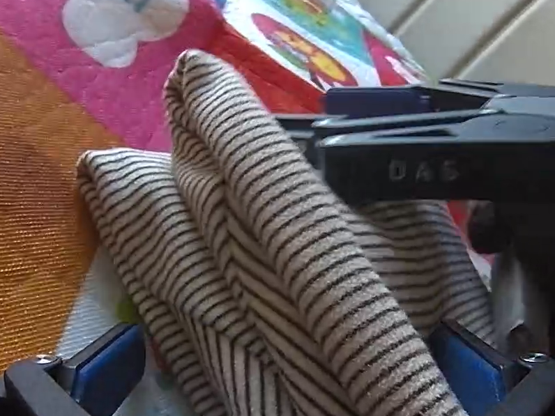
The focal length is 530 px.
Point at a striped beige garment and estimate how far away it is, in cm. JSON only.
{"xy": [284, 306], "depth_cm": 13.5}
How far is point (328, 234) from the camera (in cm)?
13.4
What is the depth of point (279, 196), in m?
0.140
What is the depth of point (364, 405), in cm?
11.3
